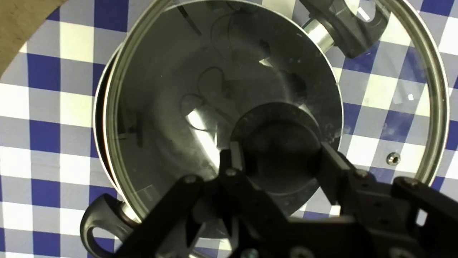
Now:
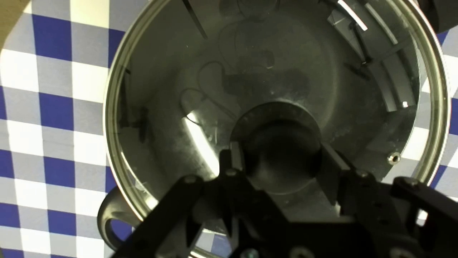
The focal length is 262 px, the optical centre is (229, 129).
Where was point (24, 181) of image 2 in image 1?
[12, 204]
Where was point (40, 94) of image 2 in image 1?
[30, 121]
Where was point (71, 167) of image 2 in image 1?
[56, 188]
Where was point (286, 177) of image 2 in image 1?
moved
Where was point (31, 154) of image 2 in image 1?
[19, 177]
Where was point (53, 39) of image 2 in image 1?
[44, 73]
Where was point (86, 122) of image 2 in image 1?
[72, 145]
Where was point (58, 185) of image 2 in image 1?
[44, 206]
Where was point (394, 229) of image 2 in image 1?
on the gripper
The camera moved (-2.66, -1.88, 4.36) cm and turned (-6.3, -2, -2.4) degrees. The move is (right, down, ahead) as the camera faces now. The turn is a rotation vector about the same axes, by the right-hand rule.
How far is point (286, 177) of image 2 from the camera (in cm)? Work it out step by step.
Same point in image 1: it moved, so can't triangulate
Estimated depth: about 15.6 cm
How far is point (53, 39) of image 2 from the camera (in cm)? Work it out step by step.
Same point in image 1: (44, 73)
Lens distortion: small
Corrected for the turn = (44, 73) rotated by (6.3, 2, 2.4) degrees = (55, 36)
Shift in y = 36 - 39 = -3 px, too small to triangulate
Estimated depth: about 28.9 cm
